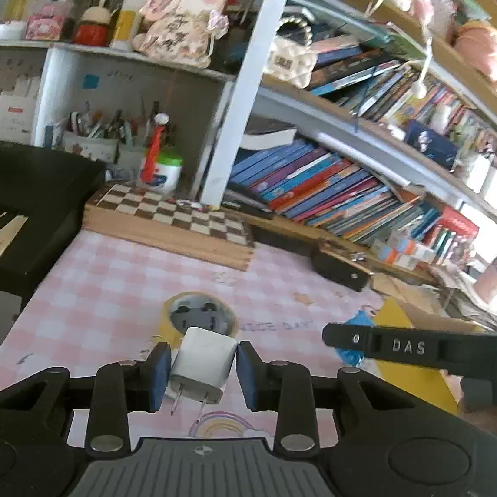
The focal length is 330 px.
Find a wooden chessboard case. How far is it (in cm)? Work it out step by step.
Pixel: (130, 213)
Edges: (87, 202), (253, 245)
Size in the image = sqrt((253 - 87)^2 + (245 - 202)^2) = 171 px
True size: about 28.0 cm
Depth = focal length * true size / size in the image = 330 * 28.0 / 171 = 54.0 cm
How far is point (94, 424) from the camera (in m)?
0.066
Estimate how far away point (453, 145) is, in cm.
56.4
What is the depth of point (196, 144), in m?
0.798
